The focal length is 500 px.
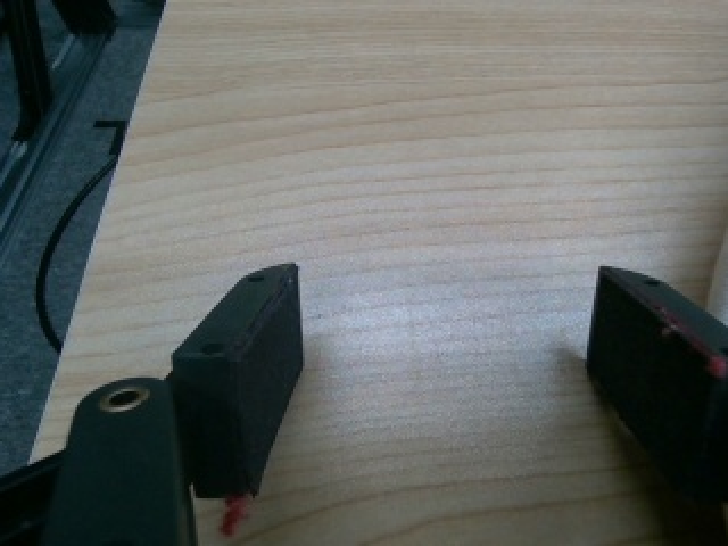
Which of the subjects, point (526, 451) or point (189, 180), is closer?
point (526, 451)

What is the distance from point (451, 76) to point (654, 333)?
116mm

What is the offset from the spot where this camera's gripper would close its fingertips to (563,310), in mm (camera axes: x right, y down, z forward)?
(30, 1, 3)

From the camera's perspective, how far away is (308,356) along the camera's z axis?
11.4 centimetres

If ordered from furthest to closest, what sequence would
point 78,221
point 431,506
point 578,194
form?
point 78,221
point 578,194
point 431,506

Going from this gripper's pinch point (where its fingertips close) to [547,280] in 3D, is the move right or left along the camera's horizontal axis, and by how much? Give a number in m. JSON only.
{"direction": "right", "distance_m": 0.027}

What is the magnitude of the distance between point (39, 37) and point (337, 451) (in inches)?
53.93

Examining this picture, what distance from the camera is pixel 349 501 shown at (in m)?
0.098

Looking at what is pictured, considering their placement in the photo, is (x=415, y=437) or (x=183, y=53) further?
(x=183, y=53)

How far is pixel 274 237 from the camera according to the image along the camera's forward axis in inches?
5.19

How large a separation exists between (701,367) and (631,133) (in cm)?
10.4

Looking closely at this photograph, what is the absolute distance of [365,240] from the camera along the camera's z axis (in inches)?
5.11

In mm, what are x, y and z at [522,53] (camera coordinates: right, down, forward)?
(54, -75, 164)

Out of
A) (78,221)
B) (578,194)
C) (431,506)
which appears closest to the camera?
(431,506)

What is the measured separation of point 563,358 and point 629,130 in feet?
0.261

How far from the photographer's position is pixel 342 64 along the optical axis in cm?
16.5

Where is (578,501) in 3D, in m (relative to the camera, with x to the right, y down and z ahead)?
(0.043, 0.045, 0.095)

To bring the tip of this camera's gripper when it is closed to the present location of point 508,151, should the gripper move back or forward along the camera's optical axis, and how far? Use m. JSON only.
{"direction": "forward", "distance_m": 0.030}

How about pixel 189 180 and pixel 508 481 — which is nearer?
pixel 508 481

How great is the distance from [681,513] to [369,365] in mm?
68

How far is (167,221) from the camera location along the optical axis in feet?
0.445

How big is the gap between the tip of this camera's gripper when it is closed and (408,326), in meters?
0.010

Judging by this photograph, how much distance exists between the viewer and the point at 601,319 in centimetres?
8.7

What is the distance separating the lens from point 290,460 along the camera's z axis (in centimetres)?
10.3

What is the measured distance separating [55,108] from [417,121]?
1307 millimetres

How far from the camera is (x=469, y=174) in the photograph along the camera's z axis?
139mm

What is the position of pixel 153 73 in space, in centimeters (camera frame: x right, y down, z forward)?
(-6.8, -6.5, 16.6)
